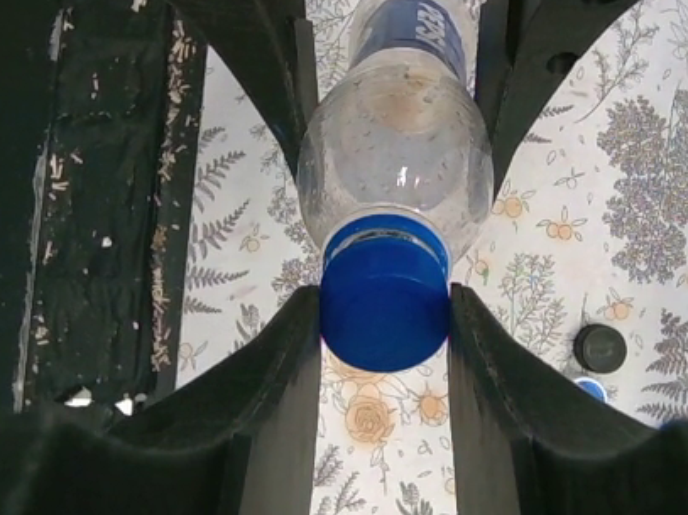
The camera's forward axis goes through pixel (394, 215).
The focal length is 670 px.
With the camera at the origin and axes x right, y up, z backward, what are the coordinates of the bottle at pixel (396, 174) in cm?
(0.0, 1.0, -17.1)

